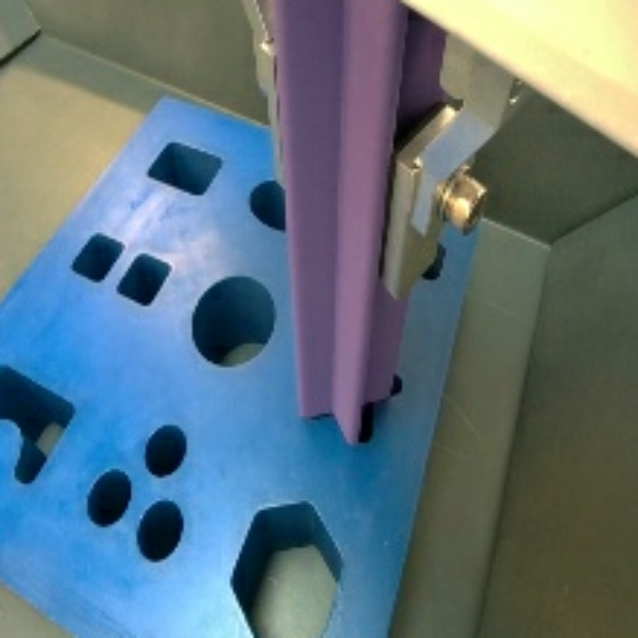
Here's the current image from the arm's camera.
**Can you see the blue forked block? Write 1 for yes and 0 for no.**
0

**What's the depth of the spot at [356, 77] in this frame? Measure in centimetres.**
10.6

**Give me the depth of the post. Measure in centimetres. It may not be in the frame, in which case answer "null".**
13.8

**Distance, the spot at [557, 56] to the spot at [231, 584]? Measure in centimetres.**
17.7

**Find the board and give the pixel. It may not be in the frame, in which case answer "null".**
[141, 365]

